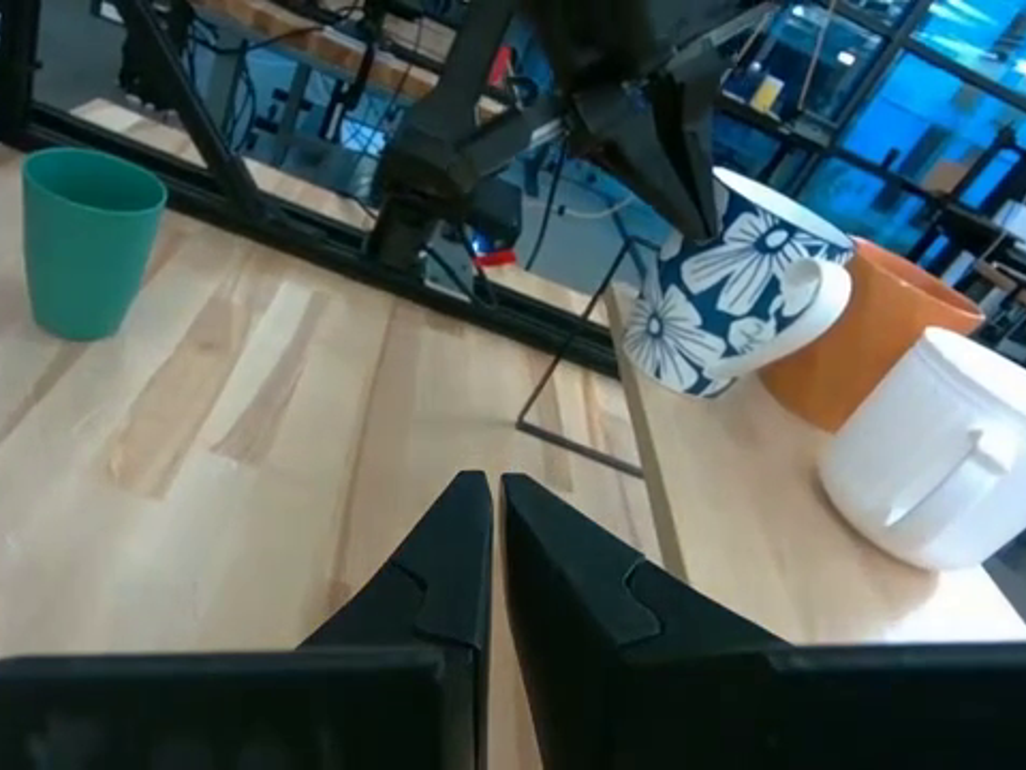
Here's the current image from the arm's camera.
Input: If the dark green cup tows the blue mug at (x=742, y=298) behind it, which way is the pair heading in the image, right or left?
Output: left
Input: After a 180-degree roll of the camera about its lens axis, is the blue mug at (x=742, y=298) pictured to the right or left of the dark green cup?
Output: left
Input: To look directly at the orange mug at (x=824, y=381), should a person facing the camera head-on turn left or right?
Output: left
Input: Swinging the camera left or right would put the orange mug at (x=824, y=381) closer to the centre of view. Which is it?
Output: right
